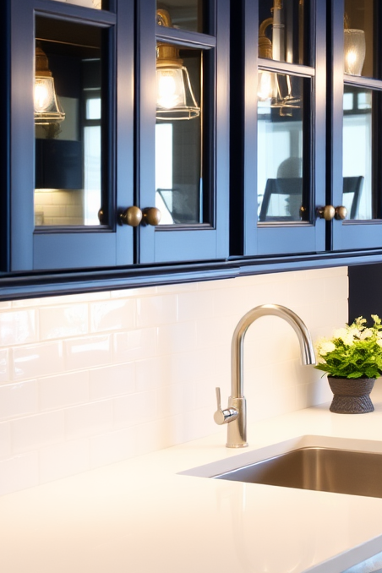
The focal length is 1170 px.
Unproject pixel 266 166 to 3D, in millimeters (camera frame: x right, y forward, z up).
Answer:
(165, 2549, 263)

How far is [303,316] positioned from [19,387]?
1.30 meters

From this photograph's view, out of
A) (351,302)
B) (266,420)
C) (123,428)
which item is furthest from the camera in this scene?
(351,302)

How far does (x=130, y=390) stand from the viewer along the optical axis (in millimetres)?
2691

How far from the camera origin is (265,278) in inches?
127

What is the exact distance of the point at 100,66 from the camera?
203cm

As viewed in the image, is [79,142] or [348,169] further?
[348,169]

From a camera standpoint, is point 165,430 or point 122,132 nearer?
point 122,132

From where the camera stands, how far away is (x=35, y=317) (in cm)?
241

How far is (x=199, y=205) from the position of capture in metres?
2.30

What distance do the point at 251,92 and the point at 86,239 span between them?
0.65 metres

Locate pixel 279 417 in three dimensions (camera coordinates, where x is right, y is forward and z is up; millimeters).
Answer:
(243, 3220, -360)

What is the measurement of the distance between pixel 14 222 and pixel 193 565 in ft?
1.98

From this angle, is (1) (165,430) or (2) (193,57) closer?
(2) (193,57)

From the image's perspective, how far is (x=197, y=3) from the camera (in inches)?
90.0

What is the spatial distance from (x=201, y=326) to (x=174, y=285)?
175mm

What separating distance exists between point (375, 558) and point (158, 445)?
83 centimetres

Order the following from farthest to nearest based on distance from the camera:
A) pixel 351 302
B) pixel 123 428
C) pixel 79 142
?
pixel 351 302
pixel 123 428
pixel 79 142

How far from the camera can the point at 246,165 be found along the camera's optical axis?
2.45 meters

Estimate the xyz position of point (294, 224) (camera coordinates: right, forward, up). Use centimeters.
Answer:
(24, 265, 14)

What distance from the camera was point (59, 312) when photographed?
2479mm

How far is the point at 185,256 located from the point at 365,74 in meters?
0.98

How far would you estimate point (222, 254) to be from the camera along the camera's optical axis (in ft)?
7.71
